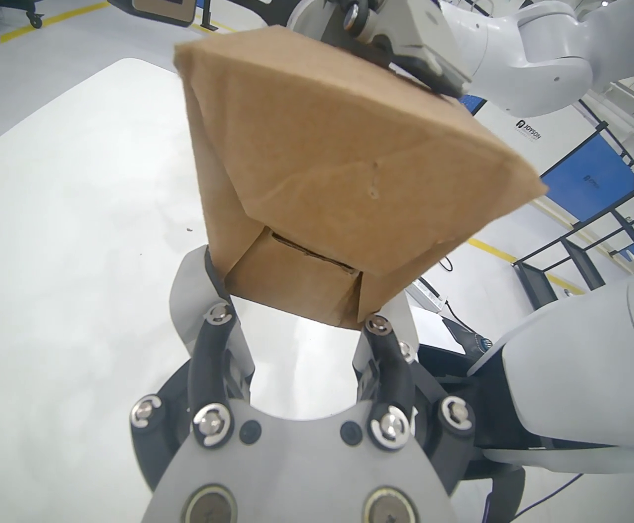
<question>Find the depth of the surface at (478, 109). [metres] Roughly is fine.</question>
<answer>2.42 m</answer>
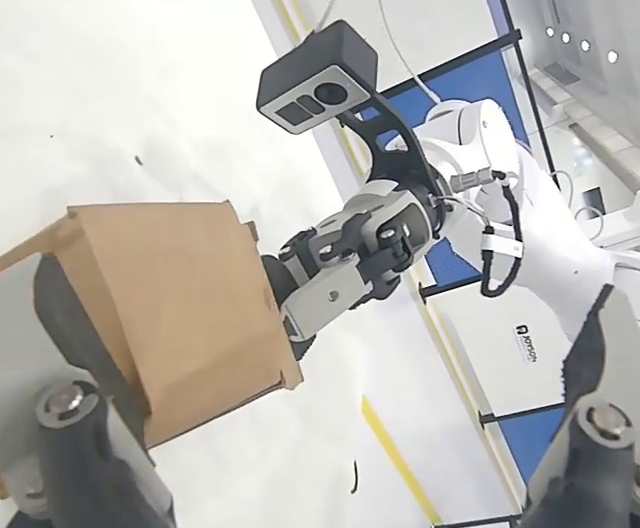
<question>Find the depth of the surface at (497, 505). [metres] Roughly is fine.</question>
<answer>3.43 m</answer>
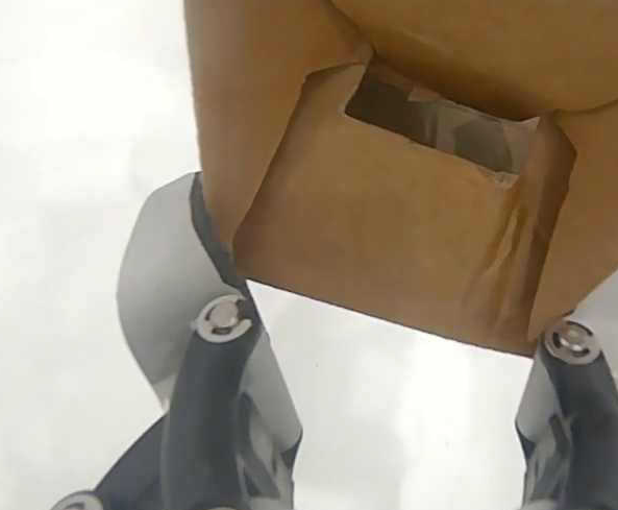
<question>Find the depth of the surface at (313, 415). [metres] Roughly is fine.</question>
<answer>0.29 m</answer>
